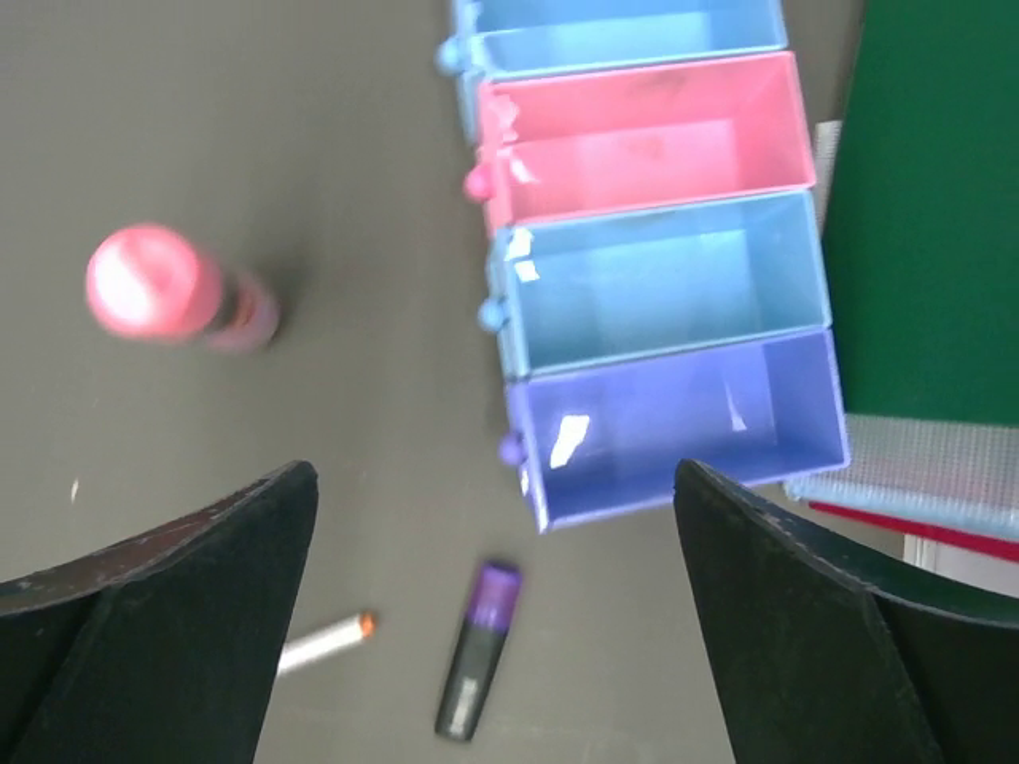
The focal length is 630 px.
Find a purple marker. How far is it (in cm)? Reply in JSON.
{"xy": [497, 588], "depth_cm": 36.4}
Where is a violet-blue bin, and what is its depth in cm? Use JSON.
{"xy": [602, 433], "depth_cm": 38.4}
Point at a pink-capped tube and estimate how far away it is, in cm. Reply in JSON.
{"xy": [153, 287], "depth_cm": 23.9}
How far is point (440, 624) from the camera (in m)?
0.378
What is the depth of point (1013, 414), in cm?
23.9
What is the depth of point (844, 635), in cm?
7.5
